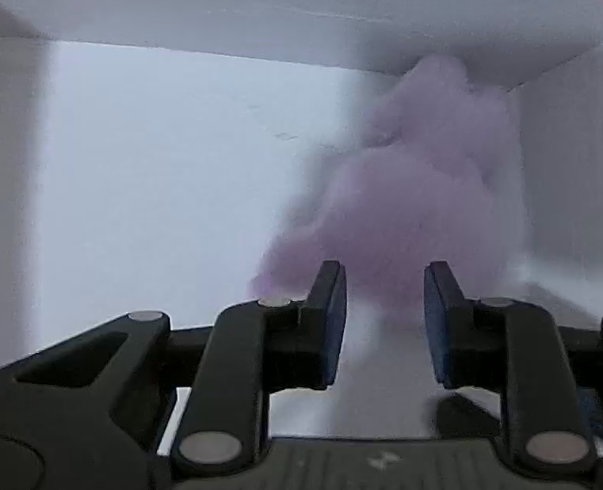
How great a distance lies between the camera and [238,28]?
187mm

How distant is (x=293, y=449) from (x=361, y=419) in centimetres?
14.8

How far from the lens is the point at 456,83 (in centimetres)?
20.9

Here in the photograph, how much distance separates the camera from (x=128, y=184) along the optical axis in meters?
0.19

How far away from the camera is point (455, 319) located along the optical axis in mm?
108

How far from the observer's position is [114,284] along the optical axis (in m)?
0.19

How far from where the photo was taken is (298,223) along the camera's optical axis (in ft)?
0.69

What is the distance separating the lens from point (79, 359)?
85 millimetres

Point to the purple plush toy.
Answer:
(421,196)

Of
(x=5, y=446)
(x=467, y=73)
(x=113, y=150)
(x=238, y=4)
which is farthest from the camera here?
(x=467, y=73)

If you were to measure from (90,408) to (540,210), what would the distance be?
0.21 metres

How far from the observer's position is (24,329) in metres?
0.18

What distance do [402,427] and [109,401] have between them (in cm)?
15.8

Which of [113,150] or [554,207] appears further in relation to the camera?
[554,207]

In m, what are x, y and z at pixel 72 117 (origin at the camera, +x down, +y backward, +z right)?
(-0.040, -0.189, -0.079)

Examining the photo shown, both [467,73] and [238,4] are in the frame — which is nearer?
[238,4]

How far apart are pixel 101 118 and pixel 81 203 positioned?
3.0cm

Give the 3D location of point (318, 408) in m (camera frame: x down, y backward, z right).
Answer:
(0.058, -0.202, 0.005)
